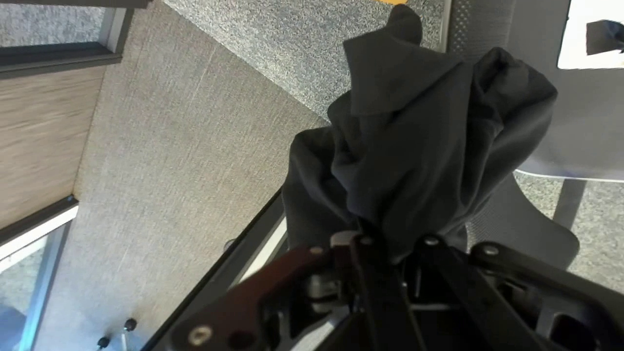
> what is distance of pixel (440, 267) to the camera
approx. 0.11 metres
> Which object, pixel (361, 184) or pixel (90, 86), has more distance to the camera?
pixel (90, 86)
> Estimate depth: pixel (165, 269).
approx. 2.20 metres
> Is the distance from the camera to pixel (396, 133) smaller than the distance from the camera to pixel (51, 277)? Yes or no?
yes
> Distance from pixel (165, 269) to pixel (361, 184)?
approx. 2.34 metres
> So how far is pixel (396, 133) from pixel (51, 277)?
approx. 3.19 metres
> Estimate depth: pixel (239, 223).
approx. 1.90 metres
